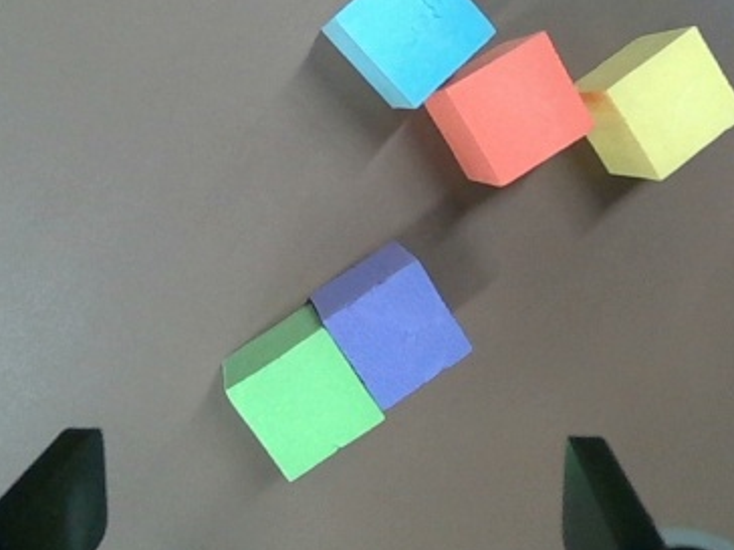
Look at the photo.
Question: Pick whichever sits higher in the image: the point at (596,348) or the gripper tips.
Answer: the point at (596,348)

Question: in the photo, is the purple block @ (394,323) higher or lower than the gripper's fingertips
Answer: higher

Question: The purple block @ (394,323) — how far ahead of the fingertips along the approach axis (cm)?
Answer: 23.7 centimeters

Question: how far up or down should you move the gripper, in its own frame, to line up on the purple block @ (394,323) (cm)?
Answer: down 3.2 centimeters

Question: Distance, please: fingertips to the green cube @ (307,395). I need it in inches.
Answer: 9.5 inches

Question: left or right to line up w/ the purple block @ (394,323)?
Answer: right

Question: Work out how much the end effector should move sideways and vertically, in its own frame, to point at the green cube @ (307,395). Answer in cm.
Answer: left 3.0 centimeters, then down 6.7 centimeters

